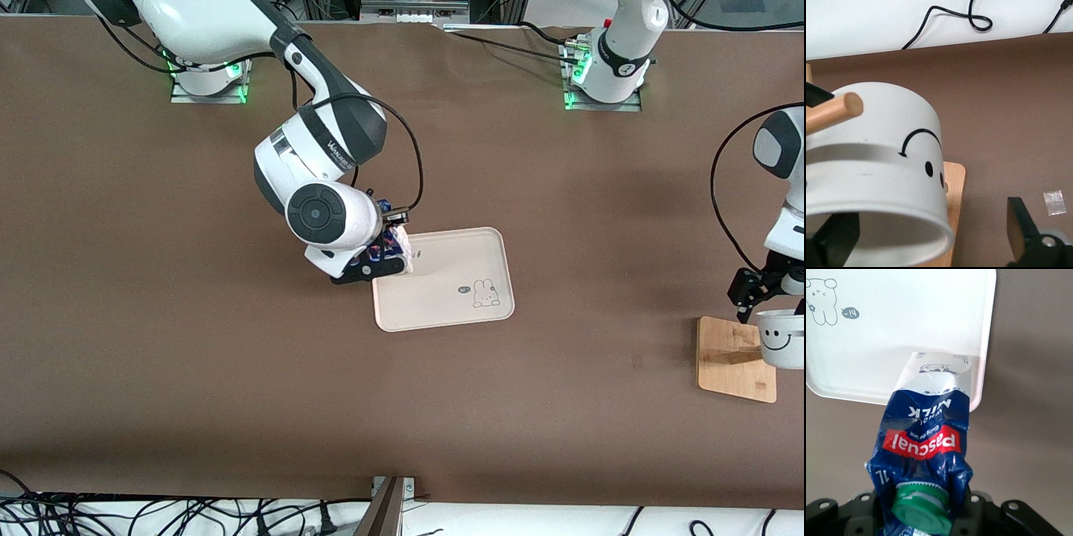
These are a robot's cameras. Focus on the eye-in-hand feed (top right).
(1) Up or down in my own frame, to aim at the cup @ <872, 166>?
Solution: To point right at the cup @ <872, 166>, the image-frame shift for the gripper is up.
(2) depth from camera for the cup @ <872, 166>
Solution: The scene depth at the cup @ <872, 166> is 5.2 inches.
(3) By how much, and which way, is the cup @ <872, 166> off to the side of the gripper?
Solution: With respect to the gripper tips, the lateral displacement of the cup @ <872, 166> is 1.0 inches to the left.
